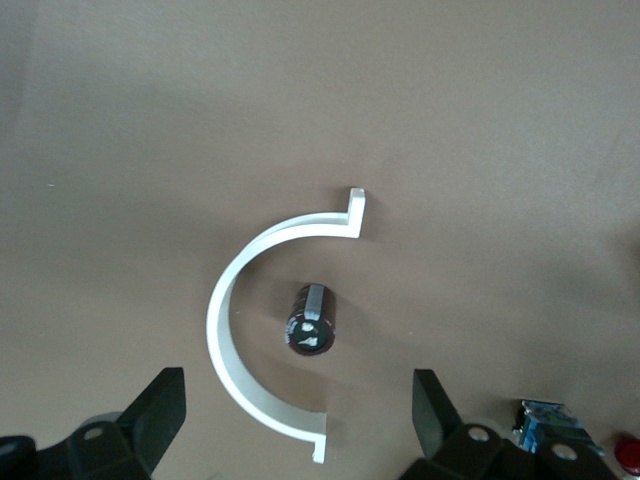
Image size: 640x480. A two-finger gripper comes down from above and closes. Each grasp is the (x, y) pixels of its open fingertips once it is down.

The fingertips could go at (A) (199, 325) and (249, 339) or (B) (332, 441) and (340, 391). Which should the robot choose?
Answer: A

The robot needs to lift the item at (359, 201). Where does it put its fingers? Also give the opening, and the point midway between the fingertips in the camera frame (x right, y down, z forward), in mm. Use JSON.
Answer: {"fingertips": [[200, 307], [245, 313]], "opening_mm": 32, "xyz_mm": [-70, 46, 271]}

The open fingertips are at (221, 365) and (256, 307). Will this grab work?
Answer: No

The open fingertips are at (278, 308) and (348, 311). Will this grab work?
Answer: Yes

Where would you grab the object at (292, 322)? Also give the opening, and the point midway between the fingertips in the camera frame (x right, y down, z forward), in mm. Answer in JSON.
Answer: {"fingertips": [[276, 305], [352, 319]], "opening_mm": 51, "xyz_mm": [-6, 45, 255]}

